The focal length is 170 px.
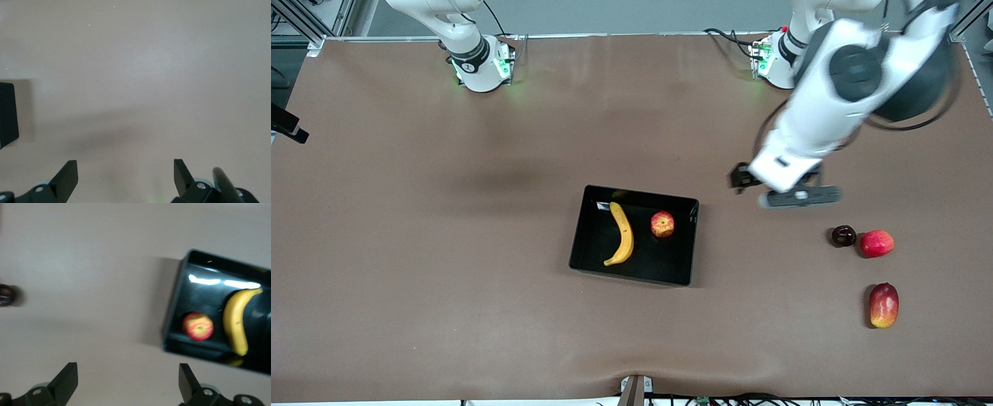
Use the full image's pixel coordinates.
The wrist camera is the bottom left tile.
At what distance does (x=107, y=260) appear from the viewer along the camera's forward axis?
0.47m

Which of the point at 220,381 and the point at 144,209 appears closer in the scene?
the point at 144,209

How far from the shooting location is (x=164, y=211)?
0.45m

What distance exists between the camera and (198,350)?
0.48 meters

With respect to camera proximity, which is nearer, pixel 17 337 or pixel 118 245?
pixel 118 245

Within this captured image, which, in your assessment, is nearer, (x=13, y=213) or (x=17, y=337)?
(x=13, y=213)

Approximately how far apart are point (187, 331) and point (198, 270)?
6.79 inches

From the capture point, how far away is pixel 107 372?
0.51 metres

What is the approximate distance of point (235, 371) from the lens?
504 mm

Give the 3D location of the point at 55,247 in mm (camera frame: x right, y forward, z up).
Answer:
(-215, 466, 153)

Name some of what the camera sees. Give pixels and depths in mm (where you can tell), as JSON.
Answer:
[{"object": "tray", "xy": [173, 310]}, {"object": "plum", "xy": [3, 294], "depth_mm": 440}]

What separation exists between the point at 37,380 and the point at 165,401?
1.292ft

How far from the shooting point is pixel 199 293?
1.568 ft

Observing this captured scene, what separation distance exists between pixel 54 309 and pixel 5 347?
0.19 m

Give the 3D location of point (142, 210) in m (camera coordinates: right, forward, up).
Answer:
(0.018, 0.453, 0.246)

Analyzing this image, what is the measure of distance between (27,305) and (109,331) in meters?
0.24

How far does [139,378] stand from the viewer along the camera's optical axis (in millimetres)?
509

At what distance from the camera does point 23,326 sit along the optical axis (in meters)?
0.49
